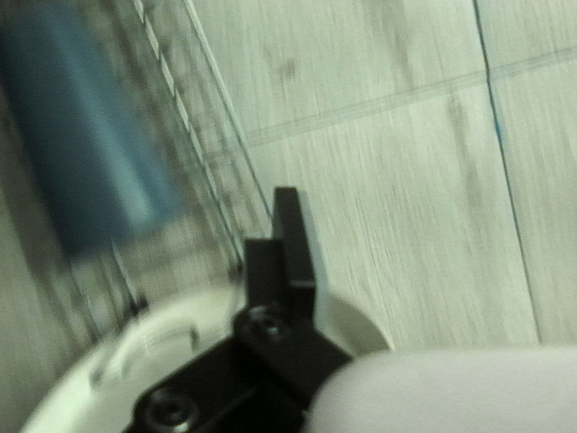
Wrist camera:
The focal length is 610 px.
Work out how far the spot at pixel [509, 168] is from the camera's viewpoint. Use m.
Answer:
0.441 meters
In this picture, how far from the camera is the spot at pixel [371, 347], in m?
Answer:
0.365 meters
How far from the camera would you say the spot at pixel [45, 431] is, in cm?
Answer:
38.9 centimeters
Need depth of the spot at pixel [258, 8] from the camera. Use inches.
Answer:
16.6 inches
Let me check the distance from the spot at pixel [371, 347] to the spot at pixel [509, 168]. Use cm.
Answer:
17.1 centimeters
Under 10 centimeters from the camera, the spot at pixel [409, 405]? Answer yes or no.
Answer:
yes
